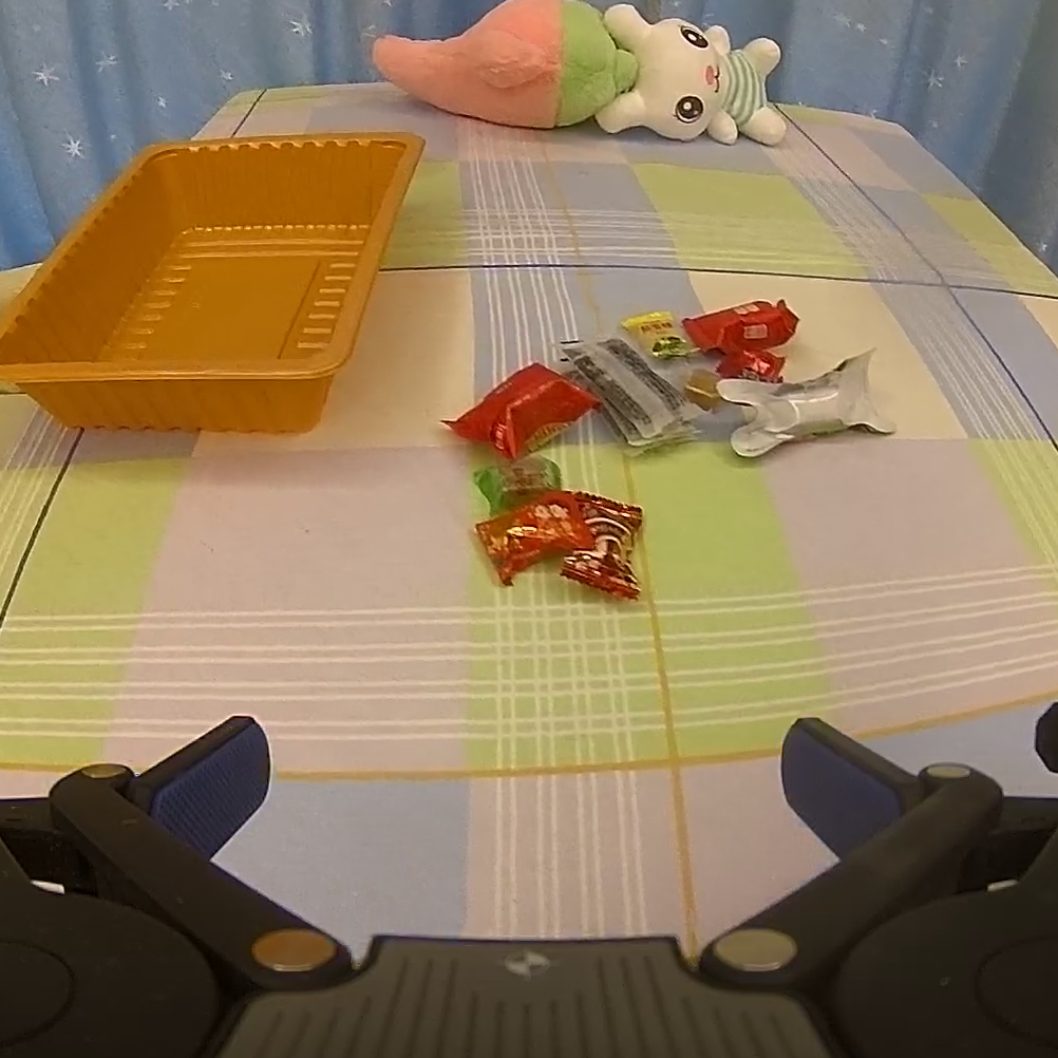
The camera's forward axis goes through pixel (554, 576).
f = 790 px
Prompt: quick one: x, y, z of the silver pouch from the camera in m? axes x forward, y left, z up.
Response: (0.397, -0.151, 0.069)

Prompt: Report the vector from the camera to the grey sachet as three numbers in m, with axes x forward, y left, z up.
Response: (0.397, -0.055, 0.076)

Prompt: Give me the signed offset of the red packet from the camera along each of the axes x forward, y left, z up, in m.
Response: (0.373, 0.001, 0.061)

